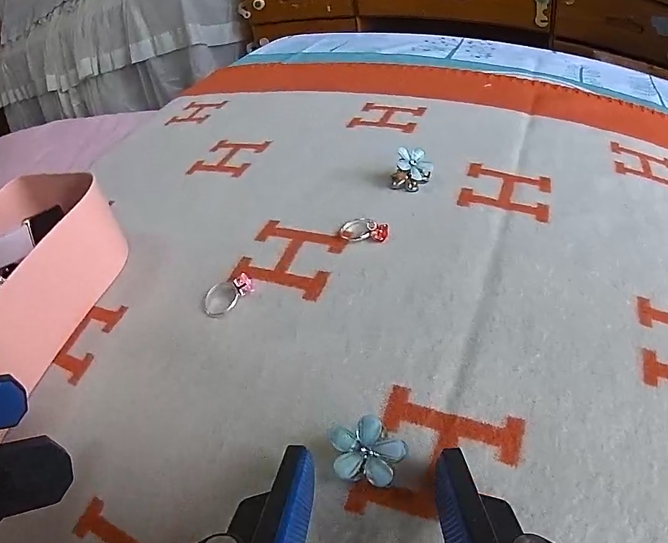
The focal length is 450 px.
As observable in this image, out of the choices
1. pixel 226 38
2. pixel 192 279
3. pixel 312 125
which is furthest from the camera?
pixel 226 38

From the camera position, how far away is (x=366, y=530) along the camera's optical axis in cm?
11.0

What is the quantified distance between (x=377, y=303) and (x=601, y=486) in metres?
0.105

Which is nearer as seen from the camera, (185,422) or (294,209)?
(185,422)

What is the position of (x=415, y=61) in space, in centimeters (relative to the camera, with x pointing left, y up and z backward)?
(-7.2, 20.4, -39.1)

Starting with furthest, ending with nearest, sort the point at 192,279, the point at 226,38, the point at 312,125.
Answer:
the point at 226,38 > the point at 312,125 > the point at 192,279

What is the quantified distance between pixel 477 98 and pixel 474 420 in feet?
0.852

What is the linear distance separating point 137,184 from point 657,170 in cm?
34.2

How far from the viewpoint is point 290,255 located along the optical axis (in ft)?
0.661

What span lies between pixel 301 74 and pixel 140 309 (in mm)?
290

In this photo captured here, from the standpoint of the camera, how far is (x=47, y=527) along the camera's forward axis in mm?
121

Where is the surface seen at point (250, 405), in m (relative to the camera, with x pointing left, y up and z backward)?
(0.030, -0.045, -0.147)

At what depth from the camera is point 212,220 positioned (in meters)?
0.233

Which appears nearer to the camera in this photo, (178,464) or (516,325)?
(178,464)

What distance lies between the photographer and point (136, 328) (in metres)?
0.185

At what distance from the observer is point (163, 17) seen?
1.177 metres

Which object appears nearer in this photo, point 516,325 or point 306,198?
point 516,325

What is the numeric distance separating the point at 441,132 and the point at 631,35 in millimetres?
925

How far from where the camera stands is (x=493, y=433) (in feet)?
0.412

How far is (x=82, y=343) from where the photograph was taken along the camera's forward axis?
185 millimetres

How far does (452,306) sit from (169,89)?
1480 millimetres

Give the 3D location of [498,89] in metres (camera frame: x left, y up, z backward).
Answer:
(-0.126, 0.152, -0.322)

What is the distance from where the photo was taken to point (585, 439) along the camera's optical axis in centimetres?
11.8
